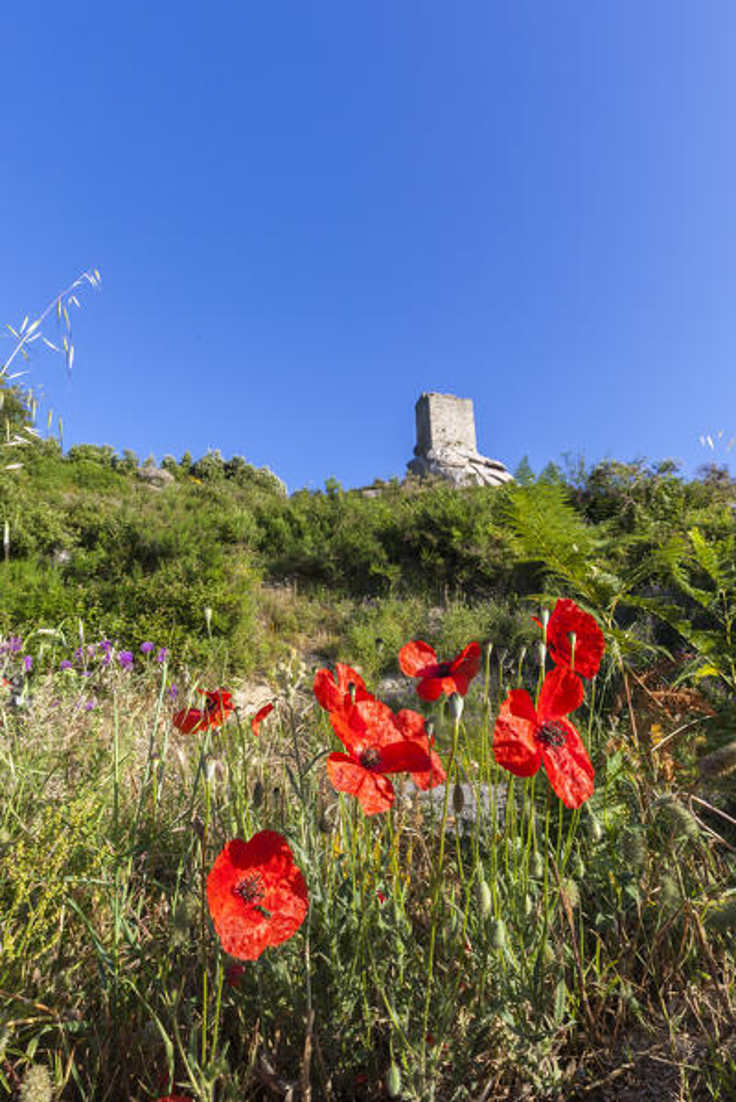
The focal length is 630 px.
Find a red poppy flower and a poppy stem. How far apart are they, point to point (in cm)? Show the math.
Red poppy flower: at (545, 736), depth ≈ 40.9 cm
Poppy stem: at (437, 900), depth ≈ 39.3 cm
Offset across the image ≈ 12.2 cm
Depth offset = 40.9 - 39.3 = 1.6 cm
Distance = √(offset across the image² + depth offset²) = √(12.2² + 1.6²) = 12.3 cm
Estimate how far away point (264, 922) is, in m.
0.354
